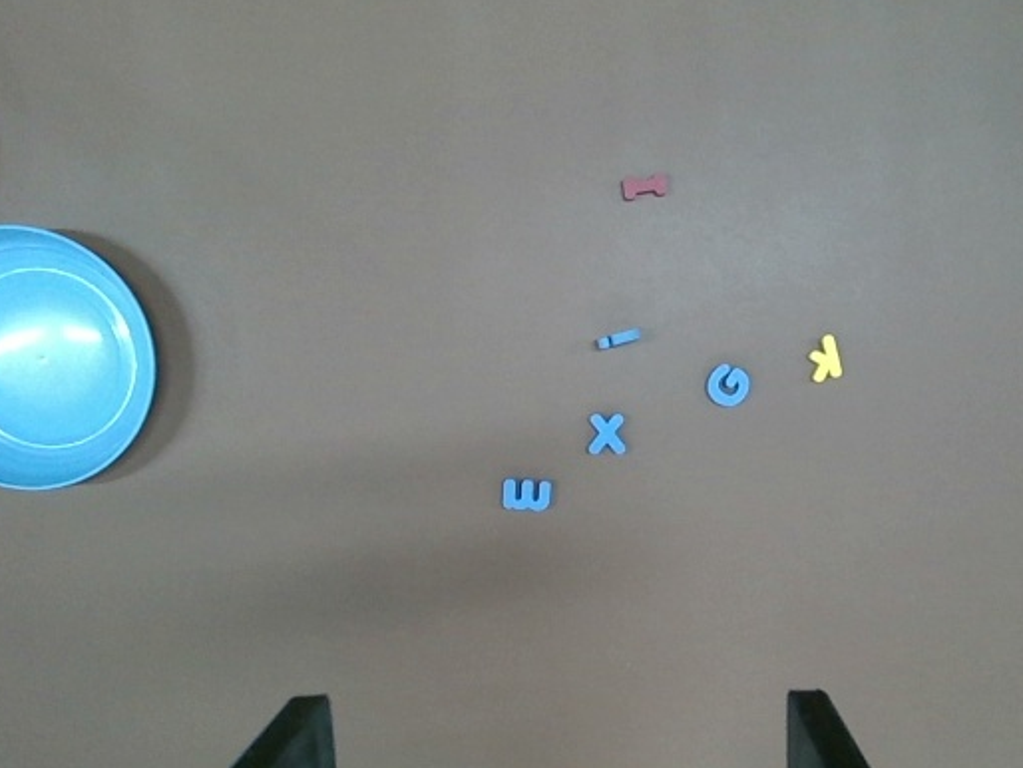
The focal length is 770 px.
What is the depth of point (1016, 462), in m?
0.61
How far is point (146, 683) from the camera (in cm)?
63.0
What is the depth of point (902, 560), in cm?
61.7
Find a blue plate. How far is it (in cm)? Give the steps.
Location: (62, 345)
Opposite edges: (63, 237), (63, 486)
Size in the image = 486 - 237 = 249 px
Physical size ≈ 18.9 cm
Distance = focal length · physical size / size in the image = 770 · 18.9 / 249 = 58.4 cm
